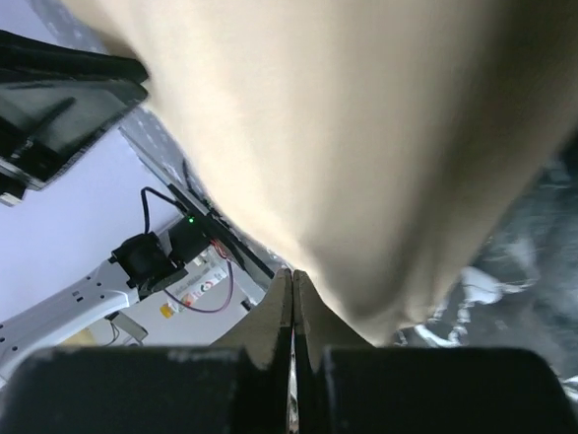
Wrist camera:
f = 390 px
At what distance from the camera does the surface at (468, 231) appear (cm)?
About 10.4 cm from the camera.
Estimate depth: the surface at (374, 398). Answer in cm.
It's roughly 3.1 cm from the lens.
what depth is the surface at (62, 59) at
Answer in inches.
Maybe 8.0 in.
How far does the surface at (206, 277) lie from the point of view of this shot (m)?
It's roughly 1.120 m from the lens.
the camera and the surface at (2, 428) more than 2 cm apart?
Yep
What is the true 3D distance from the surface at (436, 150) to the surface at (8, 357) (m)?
~0.557 m
